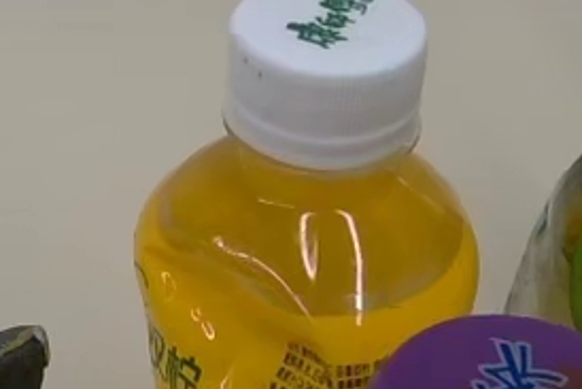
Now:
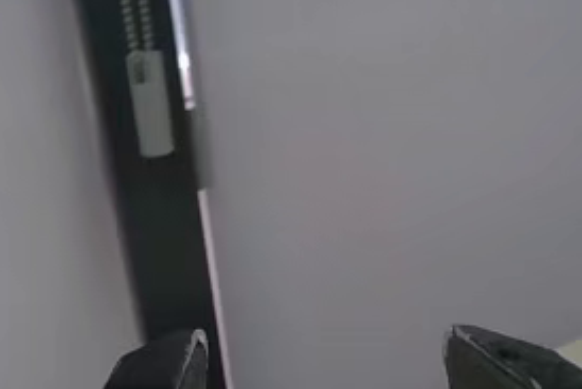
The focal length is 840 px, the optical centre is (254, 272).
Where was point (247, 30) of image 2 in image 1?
out of view
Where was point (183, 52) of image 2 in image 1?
out of view
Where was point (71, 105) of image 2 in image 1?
out of view
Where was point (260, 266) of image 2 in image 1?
out of view
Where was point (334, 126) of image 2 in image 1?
out of view
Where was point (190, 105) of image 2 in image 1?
out of view
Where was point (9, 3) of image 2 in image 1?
out of view
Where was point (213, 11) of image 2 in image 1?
out of view
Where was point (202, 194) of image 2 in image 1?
out of view
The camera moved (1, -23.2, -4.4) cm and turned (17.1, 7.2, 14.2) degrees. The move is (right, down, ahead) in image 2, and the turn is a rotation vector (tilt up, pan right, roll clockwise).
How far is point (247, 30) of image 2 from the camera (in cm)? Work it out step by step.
Match in image 1: out of view, so can't triangulate
Depth by eye ≈ 64.9 cm
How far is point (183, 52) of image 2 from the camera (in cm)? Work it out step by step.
Match in image 1: out of view, so can't triangulate
Depth by eye ≈ 61.8 cm
